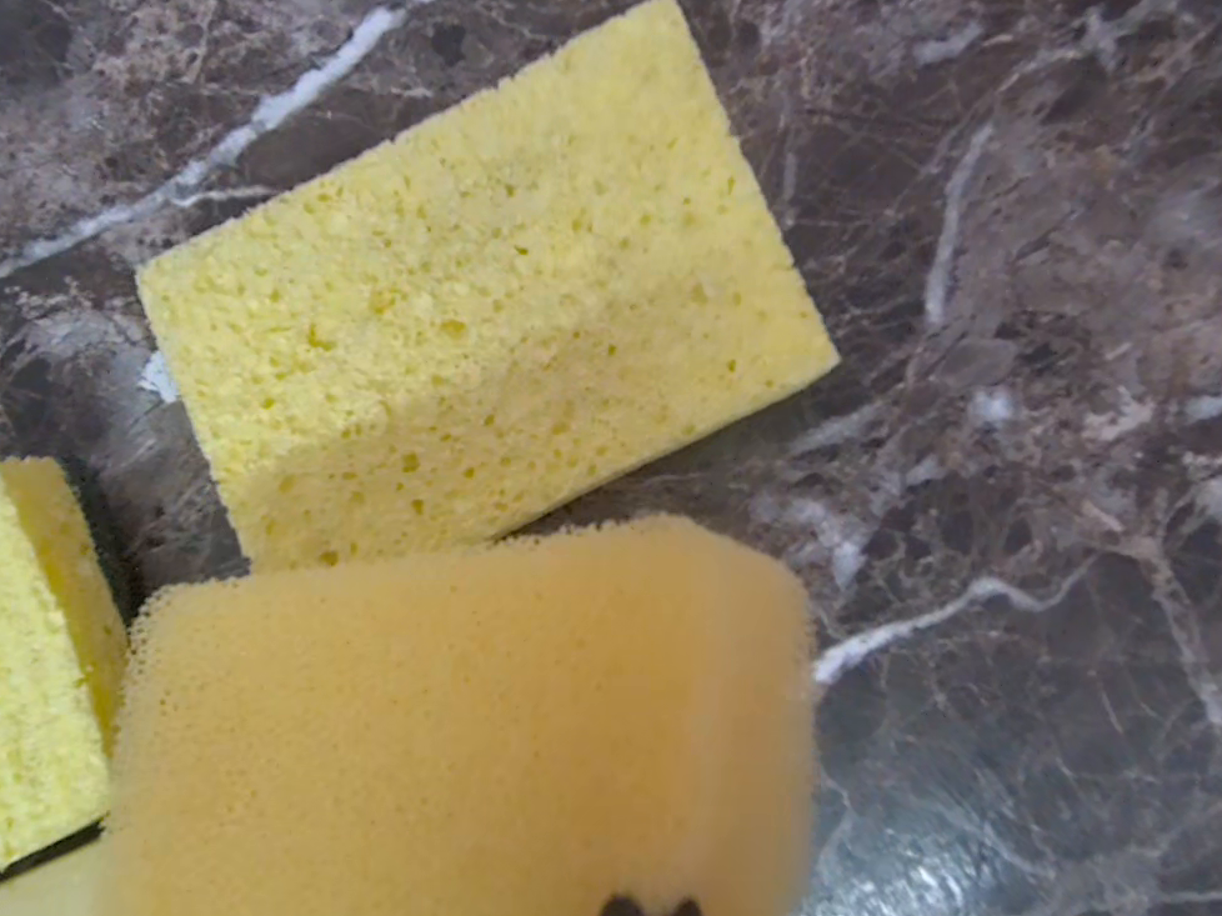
Operator: Does the width of the pale yellow sponge at [521, 300] exceed 58 millimeters? Yes or no?
Robot: Yes.
Operator: What's the physical length of the pale yellow sponge at [521, 300], in mm?
Robot: 122 millimeters.
